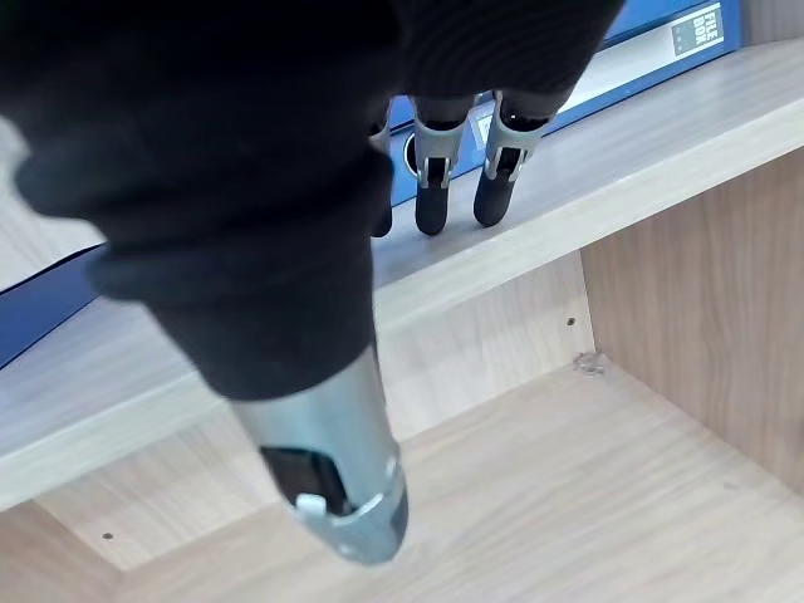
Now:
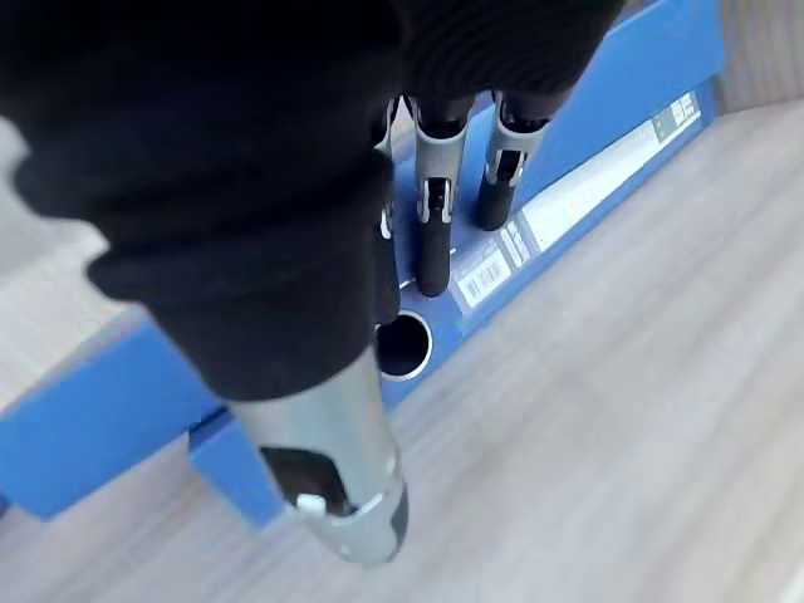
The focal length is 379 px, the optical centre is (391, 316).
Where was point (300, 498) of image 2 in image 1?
on the gripper
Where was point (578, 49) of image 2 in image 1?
on the gripper
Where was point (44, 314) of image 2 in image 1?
hidden
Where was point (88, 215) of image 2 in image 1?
on the gripper
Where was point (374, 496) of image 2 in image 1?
on the gripper
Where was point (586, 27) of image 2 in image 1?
on the gripper
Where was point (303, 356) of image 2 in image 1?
on the gripper
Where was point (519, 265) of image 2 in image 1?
hidden
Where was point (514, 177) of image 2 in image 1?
on the gripper
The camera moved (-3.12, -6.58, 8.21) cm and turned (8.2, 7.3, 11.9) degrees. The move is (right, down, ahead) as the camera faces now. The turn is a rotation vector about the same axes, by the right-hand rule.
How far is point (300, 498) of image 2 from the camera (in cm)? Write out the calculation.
Match in image 1: it moves with the camera, so can't triangulate
Depth by eye ≈ 6.8 cm
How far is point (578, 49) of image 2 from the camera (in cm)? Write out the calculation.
Match in image 1: it moves with the camera, so can't triangulate
Depth by eye ≈ 6.4 cm
